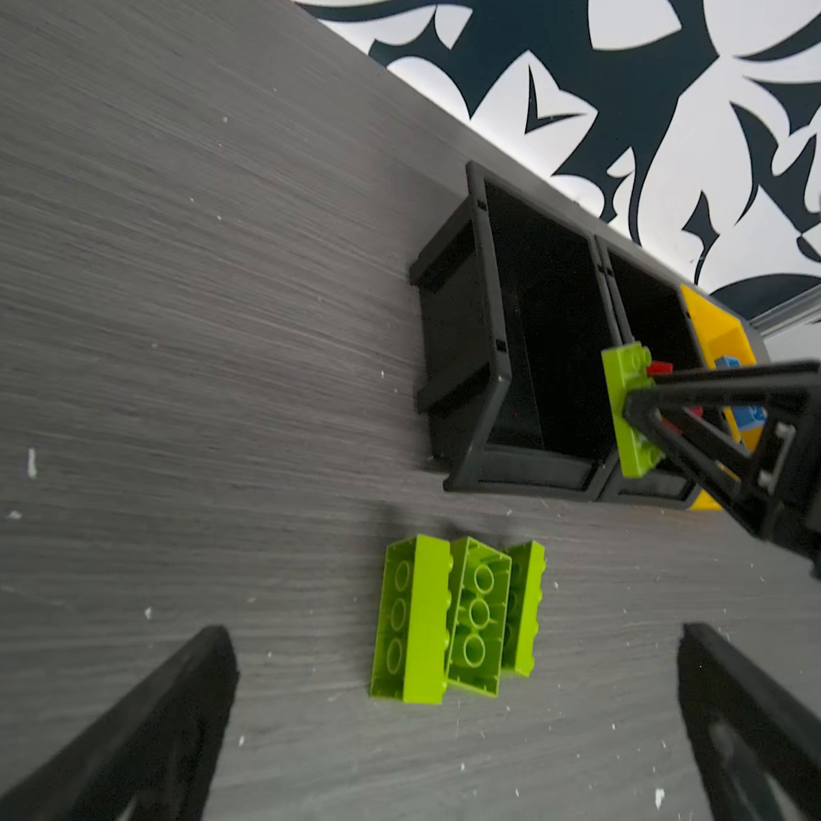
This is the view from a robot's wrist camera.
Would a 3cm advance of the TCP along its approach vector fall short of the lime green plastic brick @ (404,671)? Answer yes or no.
Yes

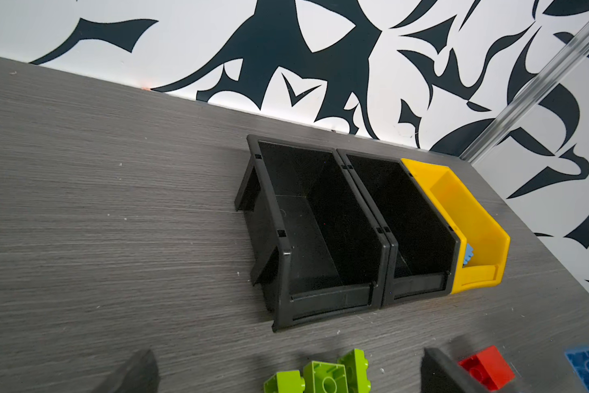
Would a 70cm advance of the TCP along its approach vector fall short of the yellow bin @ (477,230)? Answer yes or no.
No

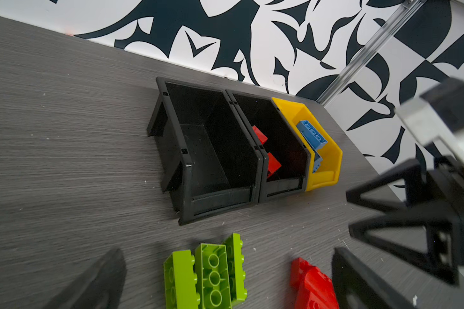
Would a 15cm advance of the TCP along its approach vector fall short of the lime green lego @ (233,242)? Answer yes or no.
No

